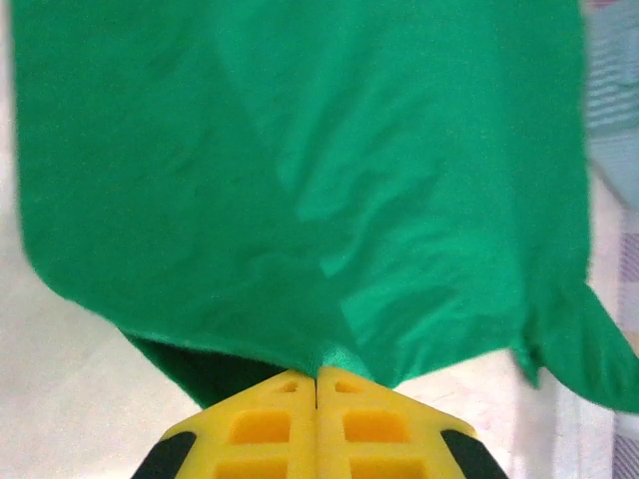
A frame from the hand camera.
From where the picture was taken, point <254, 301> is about 18 cm away.
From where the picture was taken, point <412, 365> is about 28 cm away.
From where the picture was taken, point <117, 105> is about 16 cm away.
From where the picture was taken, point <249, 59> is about 20 cm away.
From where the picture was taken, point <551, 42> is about 41 cm away.
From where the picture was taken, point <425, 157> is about 29 cm away.
